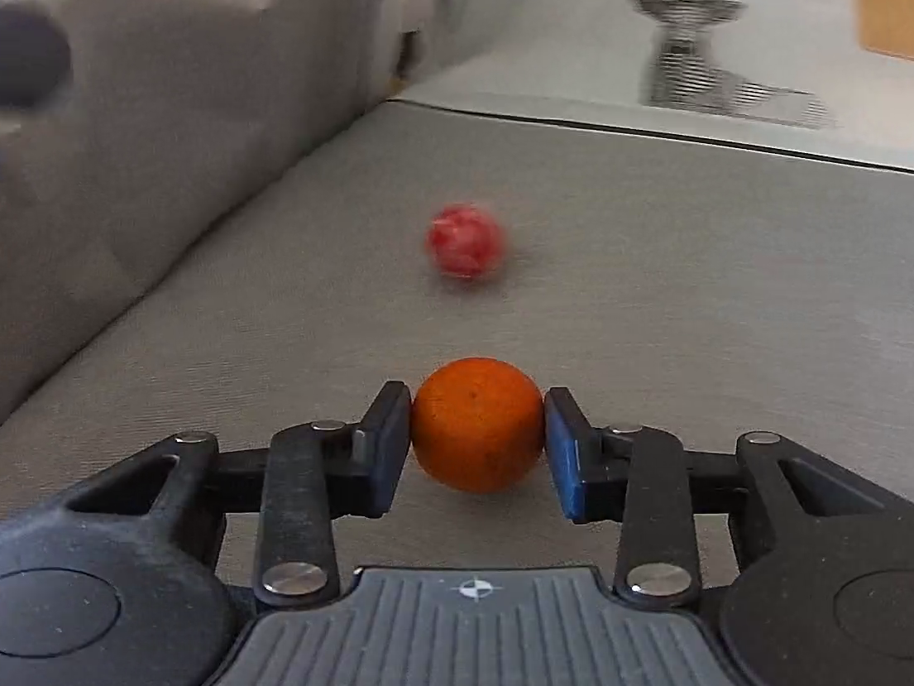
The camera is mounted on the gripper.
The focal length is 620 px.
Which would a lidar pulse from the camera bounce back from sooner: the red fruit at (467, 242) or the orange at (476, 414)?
The orange.
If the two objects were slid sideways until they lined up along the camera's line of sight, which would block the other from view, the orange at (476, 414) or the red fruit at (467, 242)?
The orange.
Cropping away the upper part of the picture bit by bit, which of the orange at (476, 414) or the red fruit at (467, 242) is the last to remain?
The orange.
